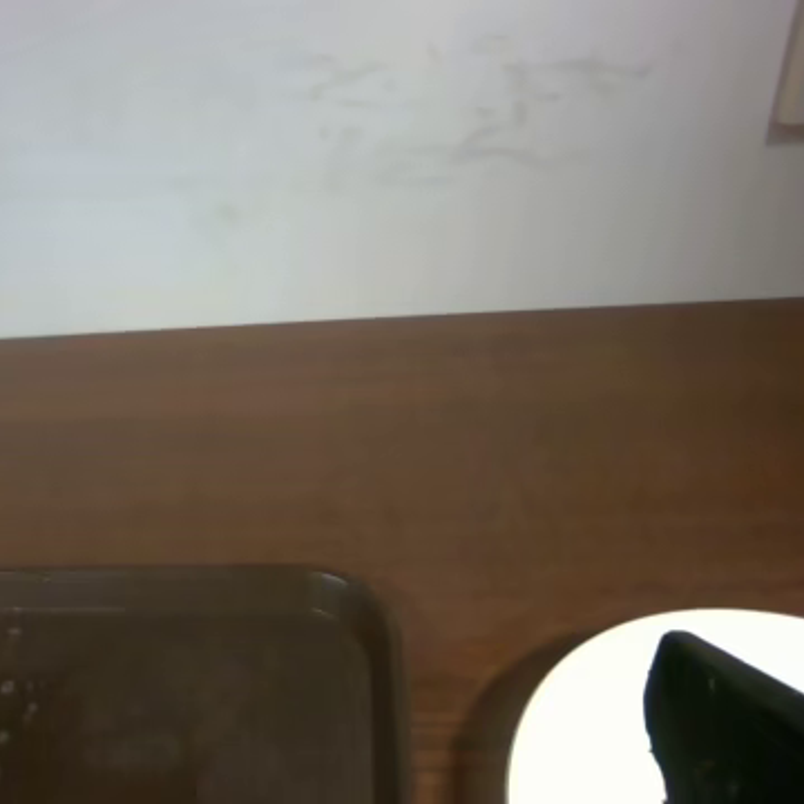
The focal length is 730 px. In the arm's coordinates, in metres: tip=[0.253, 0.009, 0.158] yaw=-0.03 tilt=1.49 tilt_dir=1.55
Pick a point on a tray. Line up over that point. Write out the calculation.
Tray: pixel (173, 684)
Going straight down, the gripper lands: below the picture
Gap right in the picture: about -0.068 m
Gap up in the picture: about 0.141 m
Picture right, in the arm's axes = (cos(yaw), sin(yaw)) = (cos(-0.03), sin(-0.03)) = (1.000, -0.030)
Picture up, in the arm's axes = (-sin(yaw), cos(yaw)) = (0.030, 1.000)
Move = gap right * picture right + gap up * picture up = -0.068 * (1.000, -0.030) + 0.141 * (0.030, 1.000) = (-0.064, 0.143) m
Goal = tip + move = (0.253, 0.009) + (-0.064, 0.143) = (0.189, 0.152) m
Distance to move = sqrt((-0.064)^2 + 0.143^2) = 0.157 m
Already lined up (within 0.02 m)? 0.157 >= 0.02, so no
